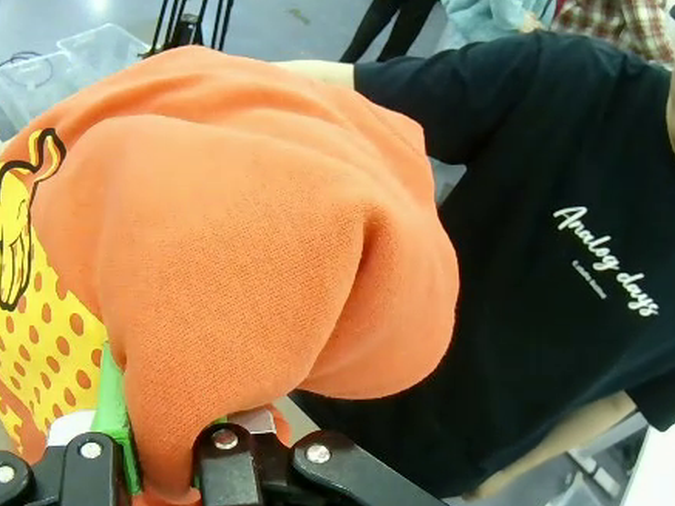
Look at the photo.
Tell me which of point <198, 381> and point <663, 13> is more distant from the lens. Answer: point <663, 13>
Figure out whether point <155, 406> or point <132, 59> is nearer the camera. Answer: point <155, 406>
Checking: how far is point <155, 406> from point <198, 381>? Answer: 1.0 cm
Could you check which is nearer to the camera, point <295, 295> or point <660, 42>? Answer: point <295, 295>
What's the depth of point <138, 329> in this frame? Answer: 10.5 cm
